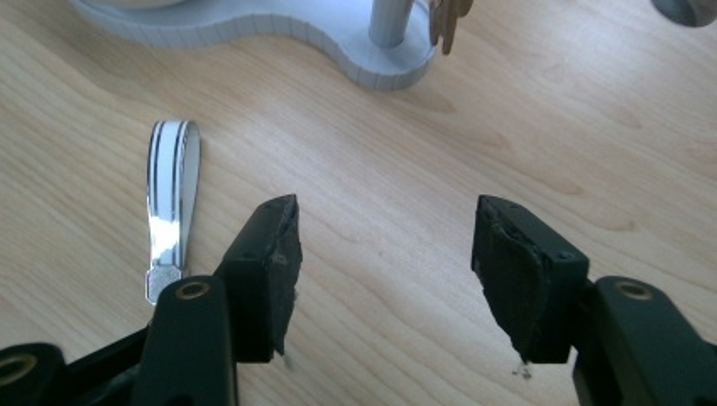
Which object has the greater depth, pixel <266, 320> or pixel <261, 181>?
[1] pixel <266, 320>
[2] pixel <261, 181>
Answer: [2]
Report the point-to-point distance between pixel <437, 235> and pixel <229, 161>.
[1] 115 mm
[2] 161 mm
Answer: [1]
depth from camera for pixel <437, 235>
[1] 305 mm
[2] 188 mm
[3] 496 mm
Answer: [2]
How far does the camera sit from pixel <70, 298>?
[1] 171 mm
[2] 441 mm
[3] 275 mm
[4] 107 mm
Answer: [1]
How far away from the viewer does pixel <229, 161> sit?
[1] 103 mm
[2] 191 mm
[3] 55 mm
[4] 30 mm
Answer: [2]
